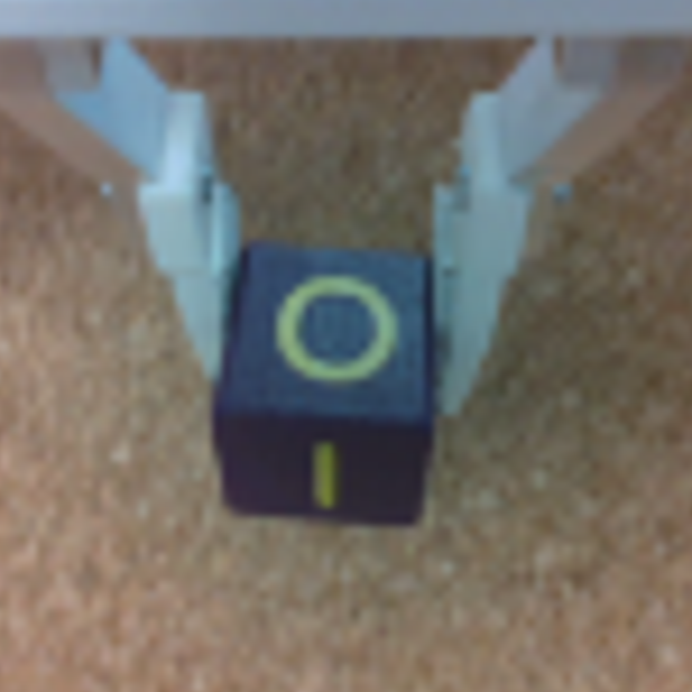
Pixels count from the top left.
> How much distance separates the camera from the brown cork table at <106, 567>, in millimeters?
219 millimeters
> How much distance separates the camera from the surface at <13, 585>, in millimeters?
218 millimeters
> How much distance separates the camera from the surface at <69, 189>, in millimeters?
258 millimeters
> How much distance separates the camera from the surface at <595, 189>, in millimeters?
256 millimeters
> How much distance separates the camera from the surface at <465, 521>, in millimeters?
223 millimeters
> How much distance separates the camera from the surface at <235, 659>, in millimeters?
211 millimeters
